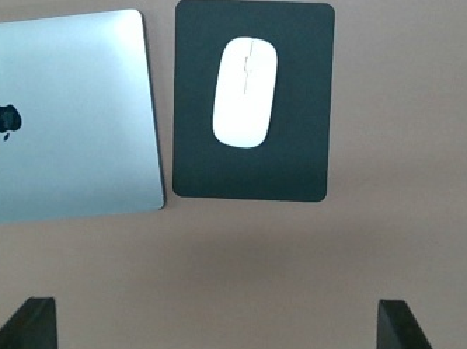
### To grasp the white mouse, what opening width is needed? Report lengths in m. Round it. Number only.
0.06

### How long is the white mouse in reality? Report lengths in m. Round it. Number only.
0.11

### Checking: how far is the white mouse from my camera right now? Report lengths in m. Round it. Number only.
0.54

